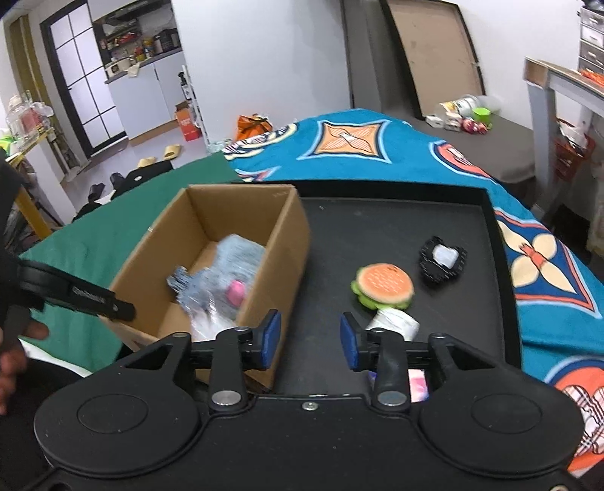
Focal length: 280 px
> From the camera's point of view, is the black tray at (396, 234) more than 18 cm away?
yes
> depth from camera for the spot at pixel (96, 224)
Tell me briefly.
I'd say 49.4 cm.
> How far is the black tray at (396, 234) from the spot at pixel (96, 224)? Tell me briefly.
Just about 60.4 cm.
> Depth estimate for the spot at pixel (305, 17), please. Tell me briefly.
It's 111.4 cm away.
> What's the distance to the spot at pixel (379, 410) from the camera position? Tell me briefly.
5.3 cm.
